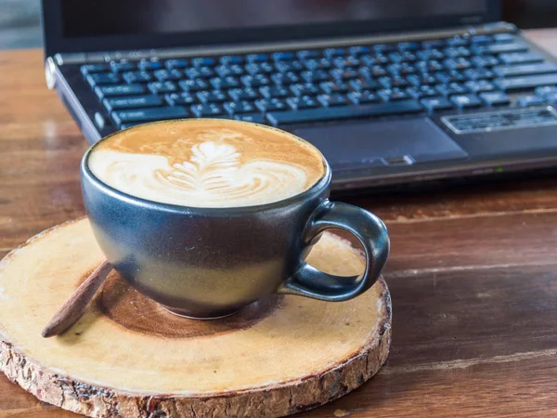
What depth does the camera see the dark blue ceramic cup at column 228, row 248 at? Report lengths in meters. 0.523
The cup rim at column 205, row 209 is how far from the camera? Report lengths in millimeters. 517
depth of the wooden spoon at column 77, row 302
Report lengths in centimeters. 55.4
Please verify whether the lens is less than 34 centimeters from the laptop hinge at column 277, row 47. nope
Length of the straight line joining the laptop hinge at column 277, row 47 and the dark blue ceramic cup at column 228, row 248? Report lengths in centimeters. 33.5
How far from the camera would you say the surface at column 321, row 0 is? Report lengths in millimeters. 856
